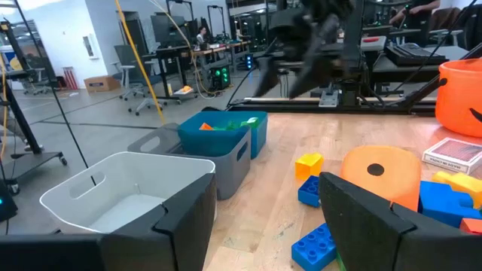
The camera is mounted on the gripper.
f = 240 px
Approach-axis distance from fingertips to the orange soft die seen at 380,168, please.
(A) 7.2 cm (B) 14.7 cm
B
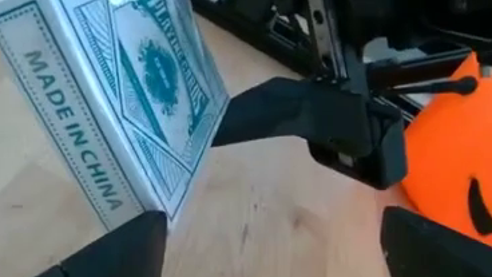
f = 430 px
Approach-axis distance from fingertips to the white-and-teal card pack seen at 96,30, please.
0.9 cm
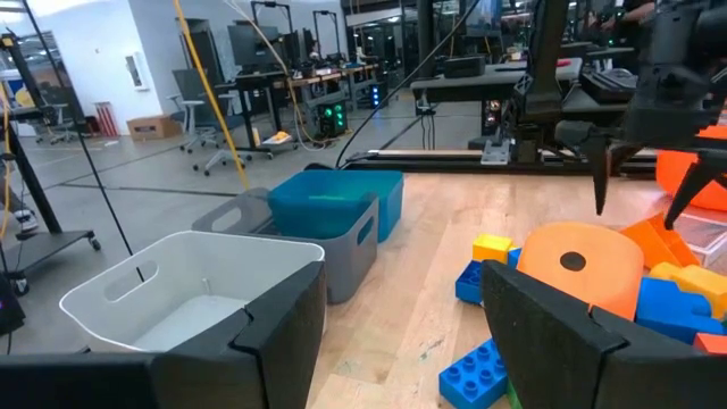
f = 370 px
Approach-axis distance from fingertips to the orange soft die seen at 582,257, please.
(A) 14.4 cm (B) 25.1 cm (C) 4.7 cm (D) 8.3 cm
A
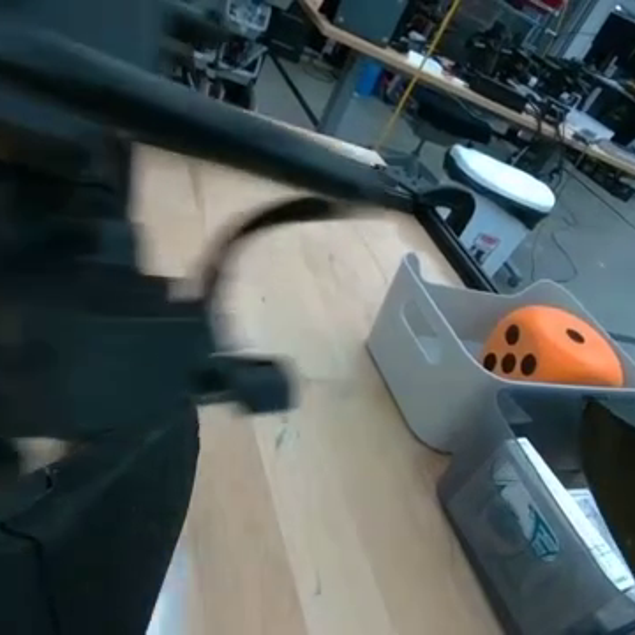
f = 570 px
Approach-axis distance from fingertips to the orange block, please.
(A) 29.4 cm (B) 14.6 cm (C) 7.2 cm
A
